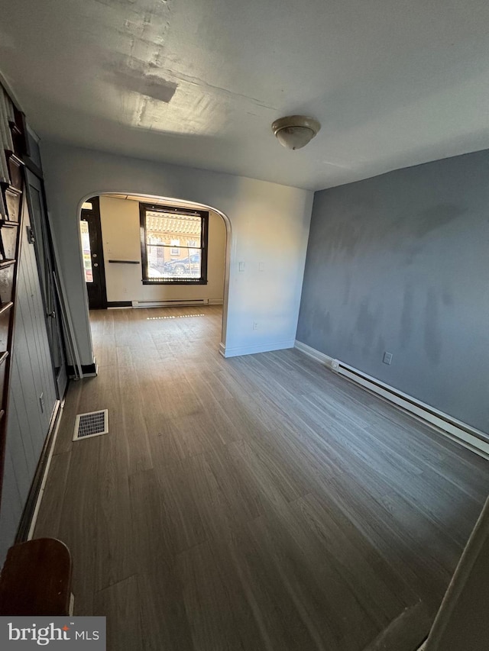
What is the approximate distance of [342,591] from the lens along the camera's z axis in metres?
1.17

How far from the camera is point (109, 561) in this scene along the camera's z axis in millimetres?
1217

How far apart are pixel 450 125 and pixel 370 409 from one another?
2350 millimetres

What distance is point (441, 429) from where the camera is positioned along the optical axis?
2301 millimetres

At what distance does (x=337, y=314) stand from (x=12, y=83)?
3401 millimetres

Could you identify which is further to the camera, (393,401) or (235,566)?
(393,401)

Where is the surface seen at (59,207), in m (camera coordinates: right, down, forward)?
(-1.75, -1.11, 2.38)

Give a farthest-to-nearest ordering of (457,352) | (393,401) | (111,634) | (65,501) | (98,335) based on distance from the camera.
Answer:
(98,335), (393,401), (457,352), (65,501), (111,634)

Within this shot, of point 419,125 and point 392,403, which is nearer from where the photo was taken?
point 419,125

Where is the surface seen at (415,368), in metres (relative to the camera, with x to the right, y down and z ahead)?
(1.68, 0.42, 2.47)

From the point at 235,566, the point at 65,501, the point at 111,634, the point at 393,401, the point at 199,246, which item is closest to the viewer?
the point at 111,634

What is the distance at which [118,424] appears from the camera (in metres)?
2.14

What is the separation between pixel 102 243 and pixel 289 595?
19.6 ft

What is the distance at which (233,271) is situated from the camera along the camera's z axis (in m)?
3.32

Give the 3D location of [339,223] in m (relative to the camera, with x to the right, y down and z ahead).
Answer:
(1.21, -1.29, 3.19)

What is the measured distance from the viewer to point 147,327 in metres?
4.60

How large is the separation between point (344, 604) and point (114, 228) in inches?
243

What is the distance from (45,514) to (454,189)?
3.67 m

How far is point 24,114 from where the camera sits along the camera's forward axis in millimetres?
1755

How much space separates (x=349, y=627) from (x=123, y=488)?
134cm

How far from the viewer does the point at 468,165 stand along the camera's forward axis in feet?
6.57

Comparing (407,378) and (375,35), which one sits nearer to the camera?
(375,35)

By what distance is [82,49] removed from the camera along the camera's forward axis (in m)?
1.15
